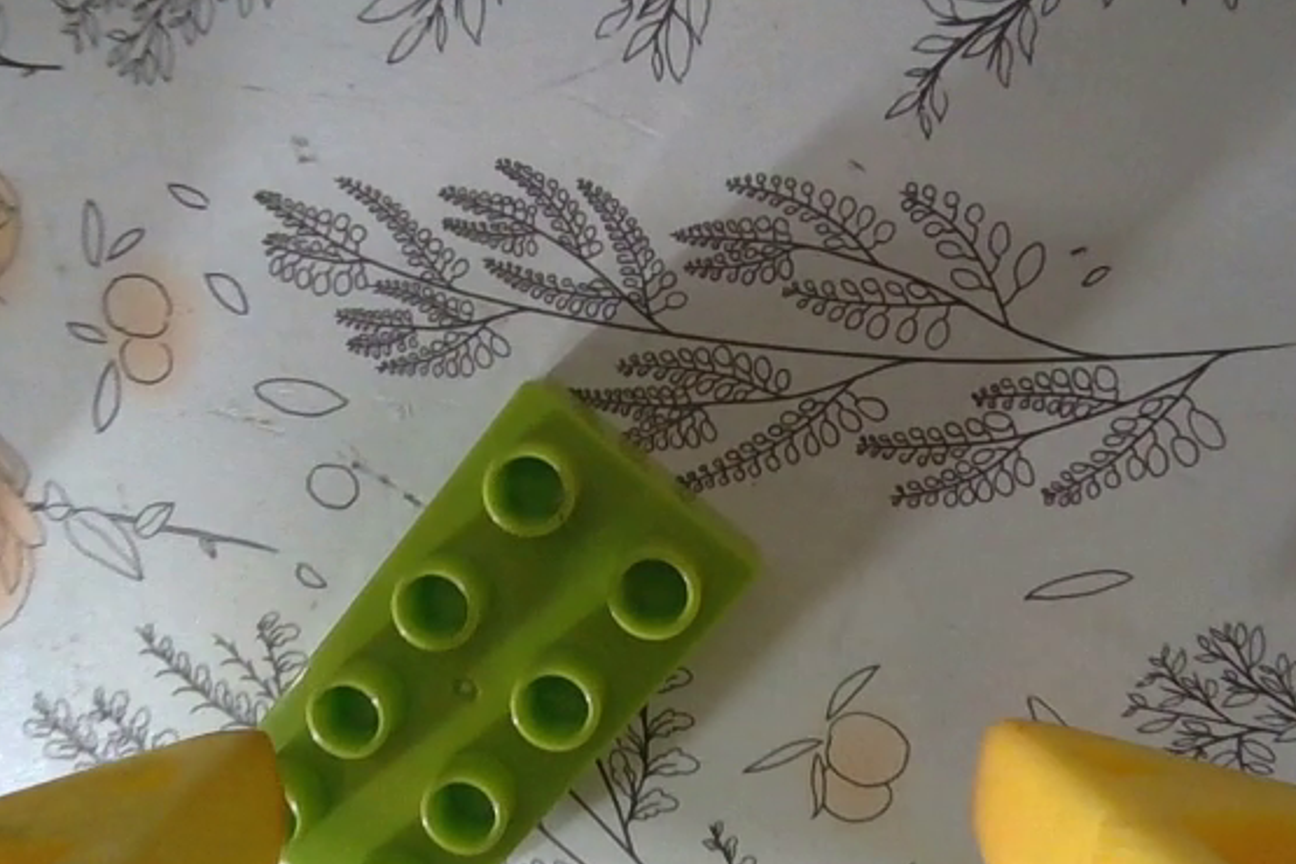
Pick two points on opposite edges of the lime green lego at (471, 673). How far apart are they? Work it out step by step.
Real span: about 3.1 cm
Opposite edges: (367, 589), (586, 767)
Span in the image = sqrt((586 - 367)^2 + (767 - 589)^2) = 282 px
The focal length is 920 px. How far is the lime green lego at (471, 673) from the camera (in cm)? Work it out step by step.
Distance from the camera = focal length * real span / span in the image = 920 * 3.1 / 282 = 10.1 cm
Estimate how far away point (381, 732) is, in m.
0.097
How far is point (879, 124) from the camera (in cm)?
9.5
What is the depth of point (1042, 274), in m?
0.094
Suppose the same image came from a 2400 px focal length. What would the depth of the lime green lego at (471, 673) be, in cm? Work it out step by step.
Distance from the camera = focal length * real span / span in the image = 2400 * 3.1 / 282 = 26.4 cm
